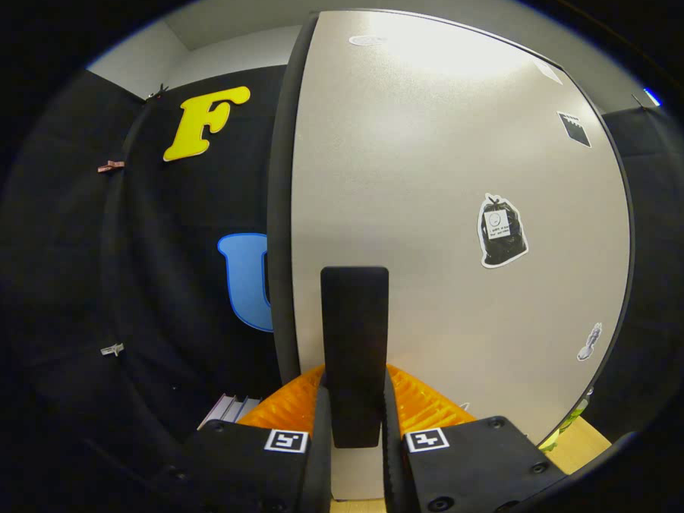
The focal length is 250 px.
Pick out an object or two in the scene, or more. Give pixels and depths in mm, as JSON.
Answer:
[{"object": "flat black upright handle", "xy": [354, 347], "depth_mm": 110}]

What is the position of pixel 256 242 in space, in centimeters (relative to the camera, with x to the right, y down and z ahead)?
(-20.2, -3.9, 56.1)

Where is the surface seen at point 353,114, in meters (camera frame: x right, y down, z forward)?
(0.006, -0.107, 0.138)

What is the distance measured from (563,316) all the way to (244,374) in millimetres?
686

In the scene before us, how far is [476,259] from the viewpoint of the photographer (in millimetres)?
141

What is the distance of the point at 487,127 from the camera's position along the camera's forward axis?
0.136 m

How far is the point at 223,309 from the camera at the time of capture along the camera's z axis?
56.0 cm

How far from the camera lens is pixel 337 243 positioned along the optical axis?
14.2 cm

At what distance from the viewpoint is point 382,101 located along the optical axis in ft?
0.451

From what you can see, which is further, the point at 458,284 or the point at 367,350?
the point at 458,284

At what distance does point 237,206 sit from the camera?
1.819 feet

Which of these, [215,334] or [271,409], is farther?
[215,334]

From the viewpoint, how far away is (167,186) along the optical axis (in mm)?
535

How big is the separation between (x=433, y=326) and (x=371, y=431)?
8.5 cm

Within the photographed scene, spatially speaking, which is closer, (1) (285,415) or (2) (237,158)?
(1) (285,415)

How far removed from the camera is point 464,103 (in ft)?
0.444

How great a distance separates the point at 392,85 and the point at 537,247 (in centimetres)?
17.2

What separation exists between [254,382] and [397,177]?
0.668m
